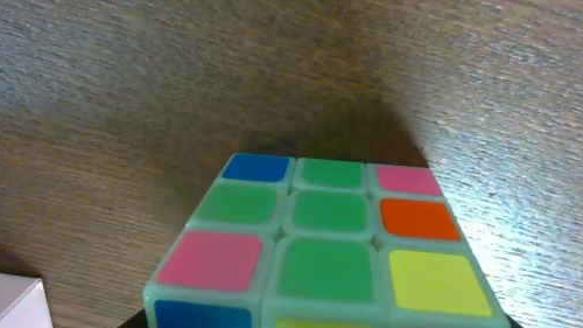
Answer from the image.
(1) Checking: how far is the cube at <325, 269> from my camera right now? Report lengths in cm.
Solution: About 7.1 cm
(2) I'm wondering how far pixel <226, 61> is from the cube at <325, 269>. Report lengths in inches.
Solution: About 2.3 in
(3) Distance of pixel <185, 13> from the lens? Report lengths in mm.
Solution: About 95 mm
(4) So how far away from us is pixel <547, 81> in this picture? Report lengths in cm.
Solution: About 9.1 cm
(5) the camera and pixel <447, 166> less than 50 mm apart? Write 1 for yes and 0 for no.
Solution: 0
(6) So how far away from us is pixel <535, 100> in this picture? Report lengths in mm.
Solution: About 93 mm
